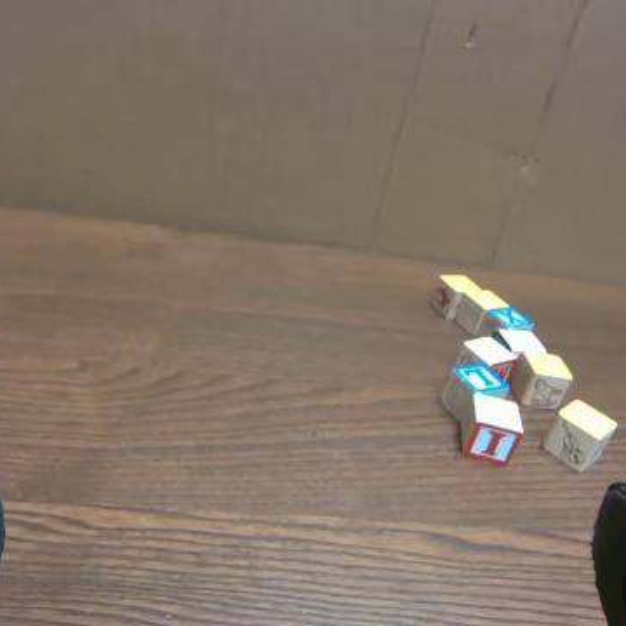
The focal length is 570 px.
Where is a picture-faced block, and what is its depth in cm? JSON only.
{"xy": [494, 428], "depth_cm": 35.1}
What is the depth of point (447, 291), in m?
0.523
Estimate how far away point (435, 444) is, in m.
0.371
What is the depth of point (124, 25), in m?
0.512
